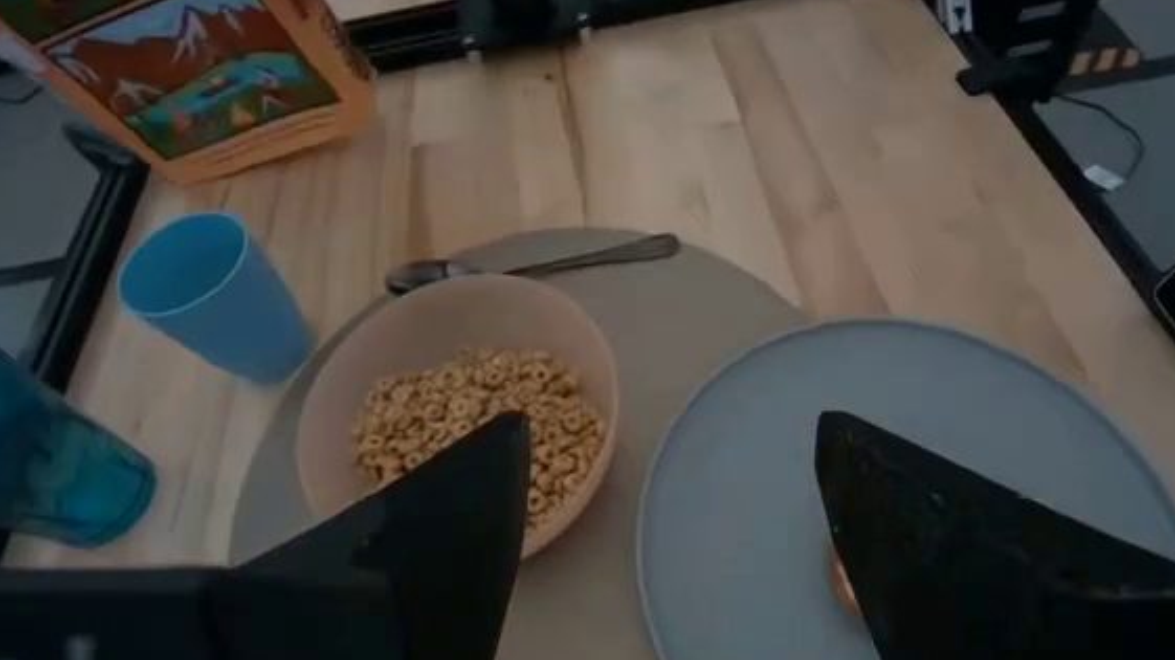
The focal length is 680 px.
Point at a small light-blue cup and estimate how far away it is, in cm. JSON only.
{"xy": [208, 319], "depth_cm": 39.1}
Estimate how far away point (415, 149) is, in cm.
59.6
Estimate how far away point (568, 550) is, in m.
0.376
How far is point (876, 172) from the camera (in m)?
0.514
